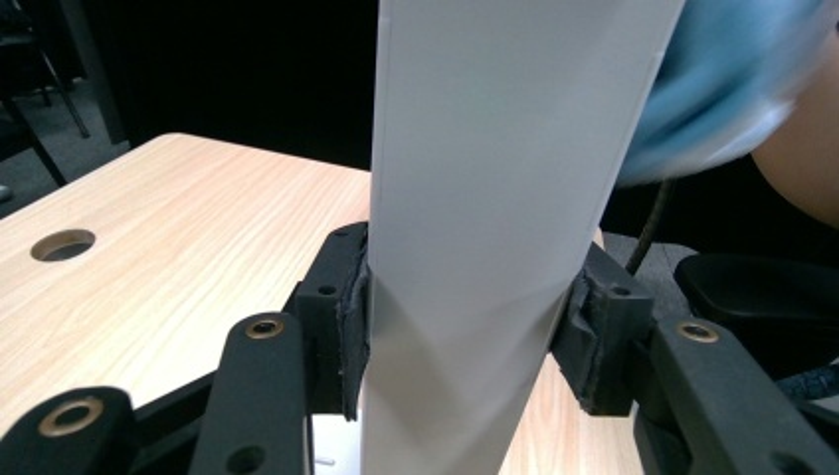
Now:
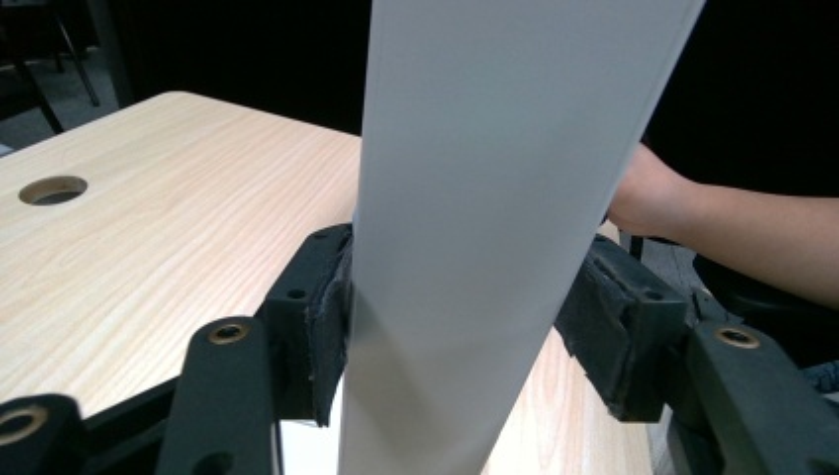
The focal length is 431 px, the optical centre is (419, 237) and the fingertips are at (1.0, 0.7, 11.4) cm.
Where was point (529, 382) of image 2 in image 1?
[529, 404]
